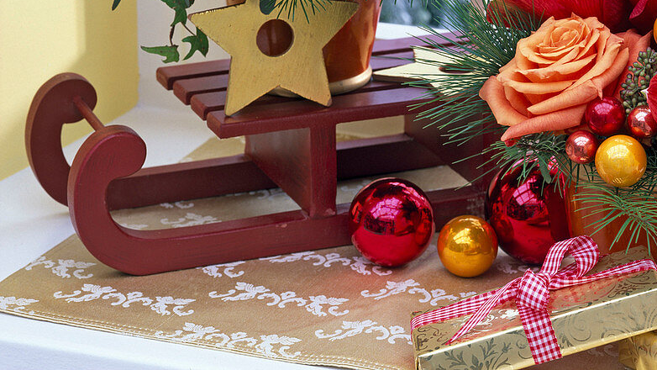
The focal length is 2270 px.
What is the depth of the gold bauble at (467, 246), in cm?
158.2
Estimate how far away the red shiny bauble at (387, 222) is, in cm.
158.3
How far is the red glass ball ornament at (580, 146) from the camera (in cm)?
143.2
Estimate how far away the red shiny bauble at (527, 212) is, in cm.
158.3
